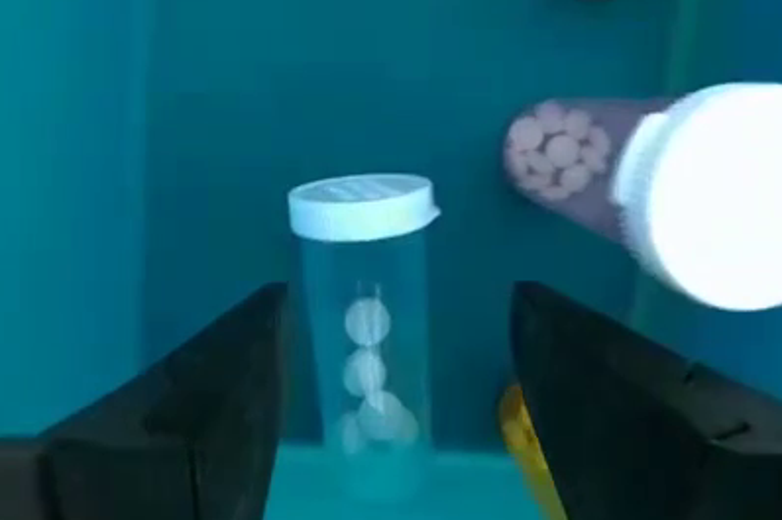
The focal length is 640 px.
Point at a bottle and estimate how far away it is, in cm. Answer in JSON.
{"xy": [716, 177], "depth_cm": 7.0}
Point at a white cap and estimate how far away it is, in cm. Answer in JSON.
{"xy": [362, 207], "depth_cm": 10.3}
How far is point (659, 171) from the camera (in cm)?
7.1
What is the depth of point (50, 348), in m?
0.100
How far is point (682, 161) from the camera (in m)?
0.071
